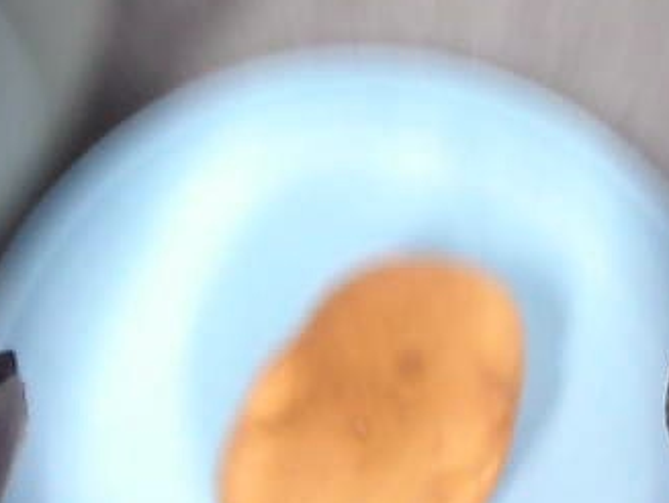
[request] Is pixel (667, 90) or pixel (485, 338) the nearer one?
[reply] pixel (485, 338)
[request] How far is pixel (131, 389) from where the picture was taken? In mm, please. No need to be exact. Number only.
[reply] 258
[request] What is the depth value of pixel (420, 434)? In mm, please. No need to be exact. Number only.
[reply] 197
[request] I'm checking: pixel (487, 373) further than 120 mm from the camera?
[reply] Yes
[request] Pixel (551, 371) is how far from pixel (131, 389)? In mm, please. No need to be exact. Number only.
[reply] 115
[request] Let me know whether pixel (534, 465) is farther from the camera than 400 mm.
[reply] No
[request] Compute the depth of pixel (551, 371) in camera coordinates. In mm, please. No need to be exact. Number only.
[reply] 250
